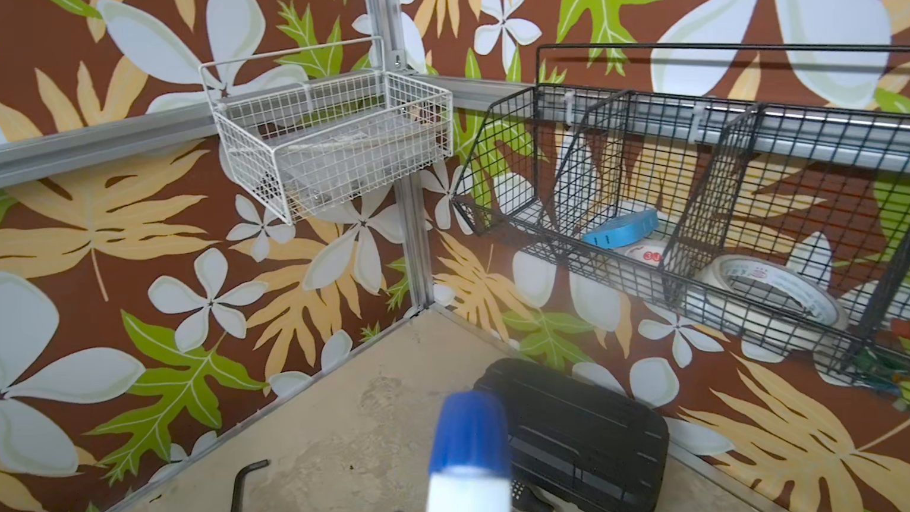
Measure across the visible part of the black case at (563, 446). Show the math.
True size ≈ 14.4 cm
Endpoints: (543, 489), (594, 385)
Size in pixels = √((594 − 543)² + (489 − 385)²) = 116 px
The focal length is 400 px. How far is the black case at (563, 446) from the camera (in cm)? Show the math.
Distance = focal length × true size ÷ size in pixels = 400 × 14.4 ÷ 116 = 49.7 cm
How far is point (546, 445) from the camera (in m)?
0.483
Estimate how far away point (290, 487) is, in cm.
54.3
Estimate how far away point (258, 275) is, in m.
0.618
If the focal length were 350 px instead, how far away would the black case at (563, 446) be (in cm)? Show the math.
Distance = focal length × true size ÷ size in pixels = 350 × 14.4 ÷ 116 = 43.4 cm
